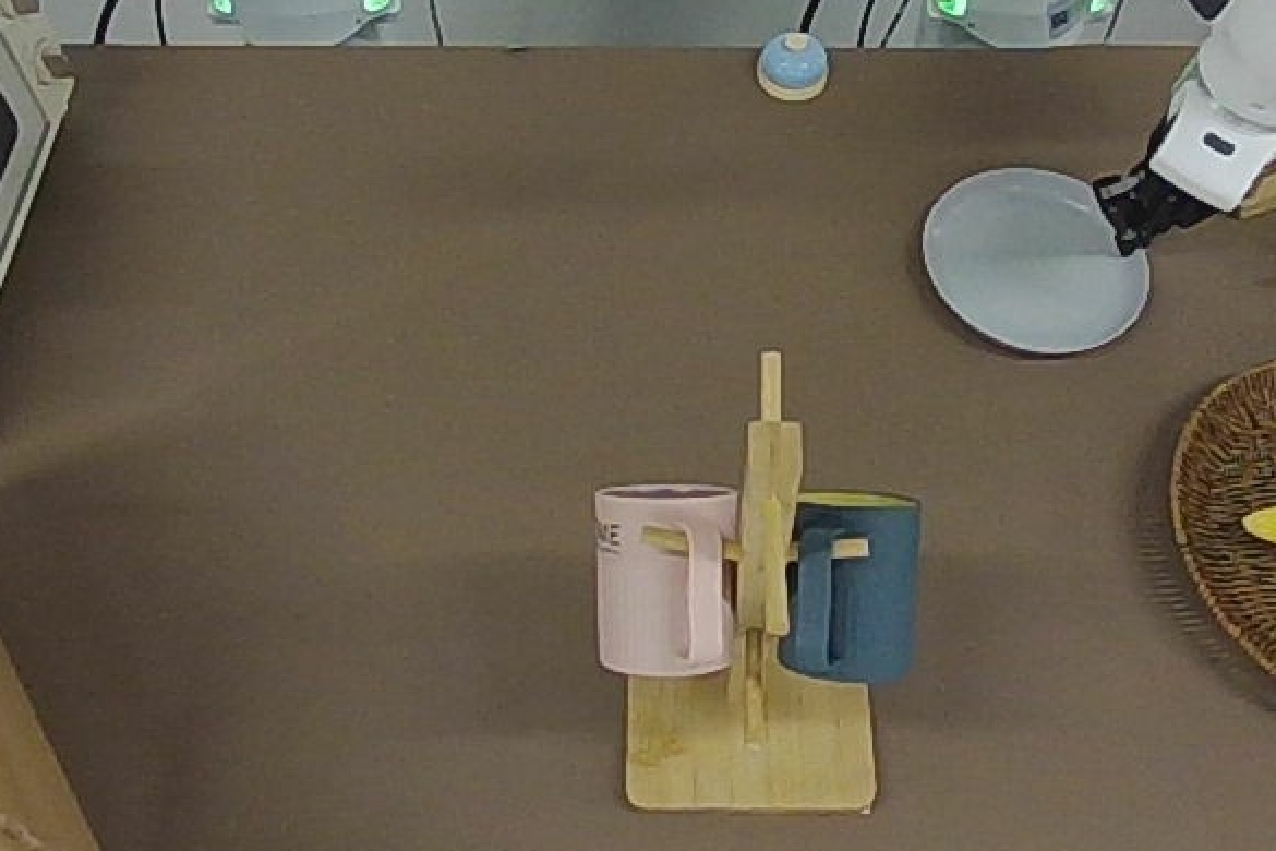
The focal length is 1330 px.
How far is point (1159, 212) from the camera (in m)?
1.04
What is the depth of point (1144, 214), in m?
1.06
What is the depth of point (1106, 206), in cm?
102.9
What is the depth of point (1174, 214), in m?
1.05
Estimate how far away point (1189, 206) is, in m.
1.04
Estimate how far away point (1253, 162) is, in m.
0.91
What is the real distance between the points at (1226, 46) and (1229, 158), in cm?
7.6
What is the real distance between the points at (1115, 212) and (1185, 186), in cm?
12.3
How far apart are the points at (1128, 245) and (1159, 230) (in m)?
0.03
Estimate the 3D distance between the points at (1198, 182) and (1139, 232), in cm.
17.1
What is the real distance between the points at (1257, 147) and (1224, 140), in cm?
2.2
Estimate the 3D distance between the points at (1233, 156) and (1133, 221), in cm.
16.7
